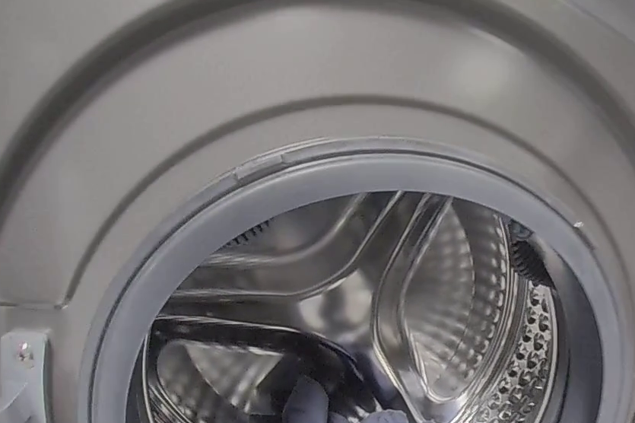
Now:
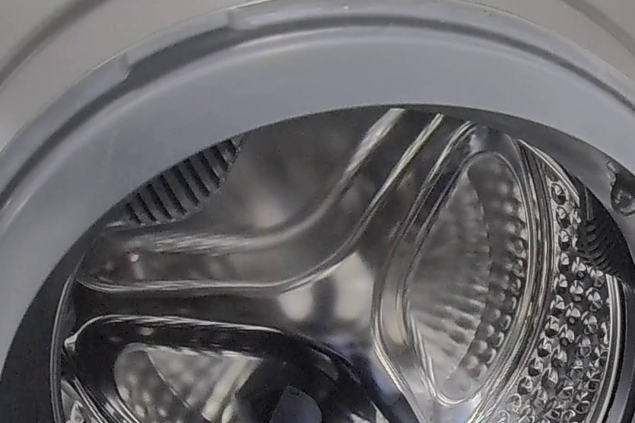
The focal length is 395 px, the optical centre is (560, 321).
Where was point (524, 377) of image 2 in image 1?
[504, 378]
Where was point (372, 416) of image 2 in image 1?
[372, 408]
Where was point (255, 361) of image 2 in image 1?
[275, 357]
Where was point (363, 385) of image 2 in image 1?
[365, 381]
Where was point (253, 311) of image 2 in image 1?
[273, 314]
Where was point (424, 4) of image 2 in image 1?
[375, 139]
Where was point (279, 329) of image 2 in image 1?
[295, 328]
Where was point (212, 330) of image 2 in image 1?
[238, 329]
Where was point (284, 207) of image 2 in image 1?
[301, 232]
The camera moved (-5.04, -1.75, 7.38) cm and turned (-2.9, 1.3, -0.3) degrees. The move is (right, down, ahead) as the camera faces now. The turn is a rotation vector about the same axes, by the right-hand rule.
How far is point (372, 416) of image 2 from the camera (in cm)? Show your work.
In image 1: (372, 408)
Lens distortion: too large to triangulate
Estimated depth ~ 38.6 cm
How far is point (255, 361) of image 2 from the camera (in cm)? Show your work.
In image 1: (275, 357)
Lens distortion: too large to triangulate
Estimated depth ~ 30.8 cm
